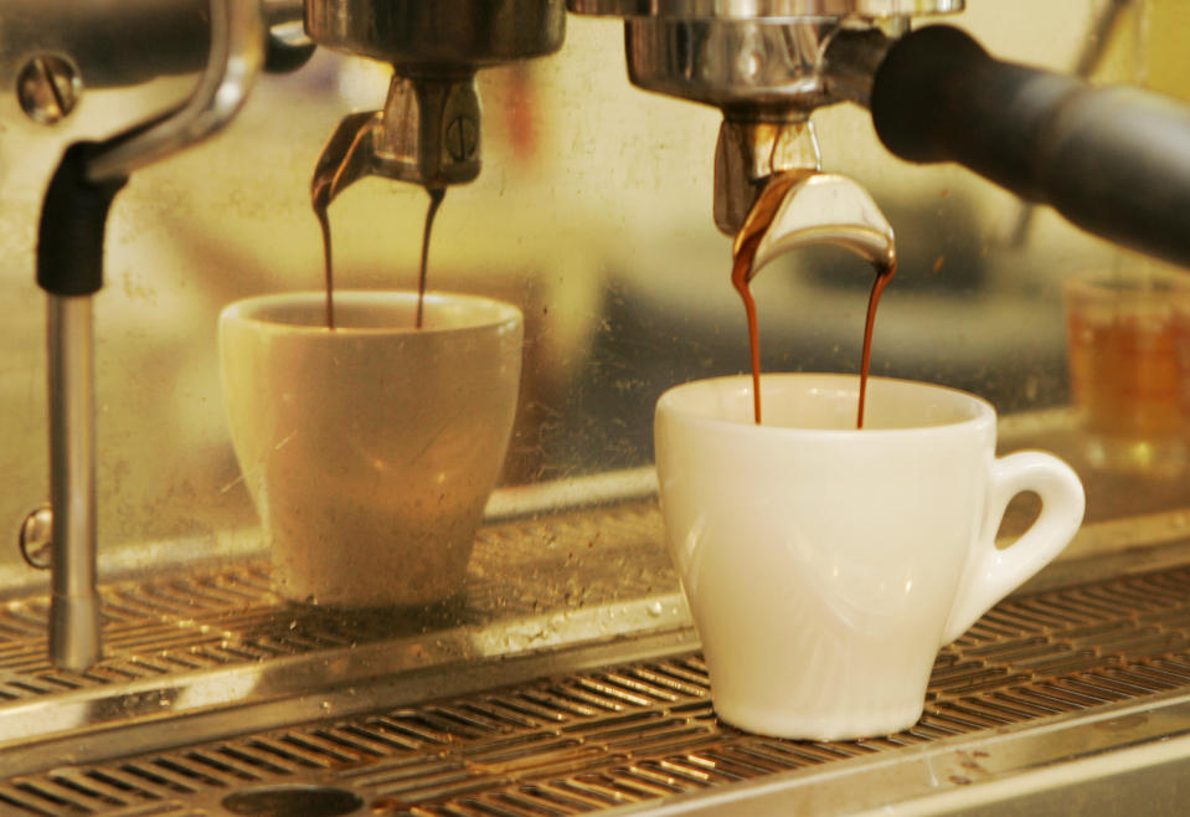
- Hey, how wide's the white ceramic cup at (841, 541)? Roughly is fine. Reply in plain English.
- It's about 7 cm across.
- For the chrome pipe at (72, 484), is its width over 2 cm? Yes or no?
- no
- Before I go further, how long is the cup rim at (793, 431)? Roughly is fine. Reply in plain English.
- 7 cm, roughly.
